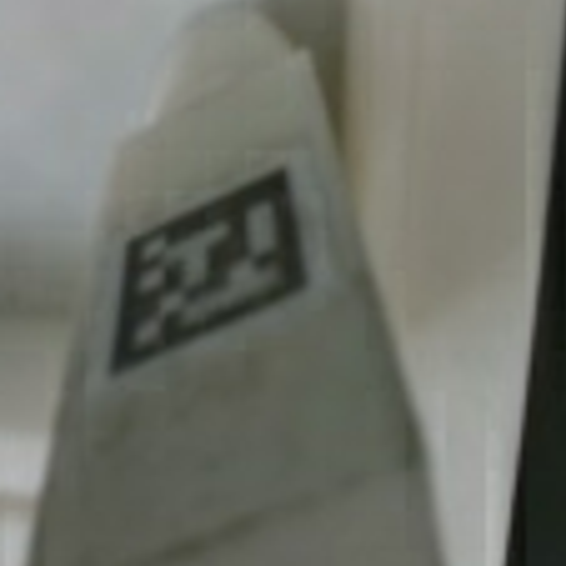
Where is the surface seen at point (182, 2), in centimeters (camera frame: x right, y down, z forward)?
(-1.7, -2.8, 13.6)

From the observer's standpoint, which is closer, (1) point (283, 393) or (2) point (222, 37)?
(1) point (283, 393)

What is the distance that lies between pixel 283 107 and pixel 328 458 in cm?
5.0

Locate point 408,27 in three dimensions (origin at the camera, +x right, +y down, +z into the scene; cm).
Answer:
(1.8, -2.1, 11.4)

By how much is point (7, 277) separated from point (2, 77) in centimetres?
2.2

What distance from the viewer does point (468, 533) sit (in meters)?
0.134

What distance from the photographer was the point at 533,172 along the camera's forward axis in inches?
4.73

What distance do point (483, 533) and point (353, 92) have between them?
0.045 m

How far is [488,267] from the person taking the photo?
0.123 meters

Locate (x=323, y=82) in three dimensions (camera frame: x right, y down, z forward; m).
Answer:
(0.007, -0.020, 0.140)

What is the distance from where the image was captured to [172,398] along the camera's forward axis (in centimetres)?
6.8

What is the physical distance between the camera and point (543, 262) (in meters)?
0.154

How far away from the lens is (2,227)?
14.2cm

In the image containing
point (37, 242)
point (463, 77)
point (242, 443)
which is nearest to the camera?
point (242, 443)

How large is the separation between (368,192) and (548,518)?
7.1 cm

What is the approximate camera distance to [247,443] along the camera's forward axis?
0.202ft

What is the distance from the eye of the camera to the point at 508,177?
0.120 meters

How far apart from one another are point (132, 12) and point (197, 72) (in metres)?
0.018

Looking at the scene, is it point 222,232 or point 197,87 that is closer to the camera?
point 222,232

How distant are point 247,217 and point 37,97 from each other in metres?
0.067

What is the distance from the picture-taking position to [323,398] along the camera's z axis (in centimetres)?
6.2

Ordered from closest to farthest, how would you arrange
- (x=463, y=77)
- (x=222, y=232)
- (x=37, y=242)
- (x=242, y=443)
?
(x=242, y=443), (x=222, y=232), (x=463, y=77), (x=37, y=242)

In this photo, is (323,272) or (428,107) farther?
(428,107)
